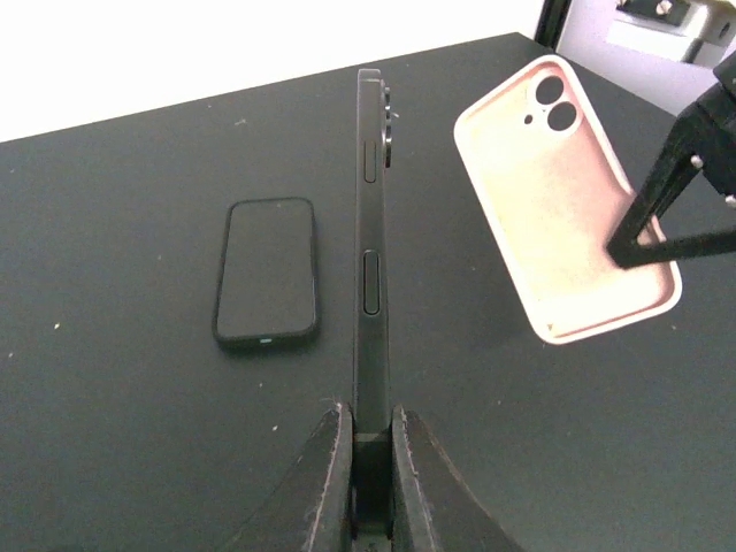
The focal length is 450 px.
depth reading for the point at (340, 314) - 13 inches
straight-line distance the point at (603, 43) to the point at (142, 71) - 25 inches
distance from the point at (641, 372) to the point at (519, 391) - 4 inches
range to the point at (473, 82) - 23 inches
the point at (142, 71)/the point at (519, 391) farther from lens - the point at (142, 71)
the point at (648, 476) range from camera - 10 inches
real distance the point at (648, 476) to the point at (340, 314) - 9 inches
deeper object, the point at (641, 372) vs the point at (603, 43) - the point at (603, 43)
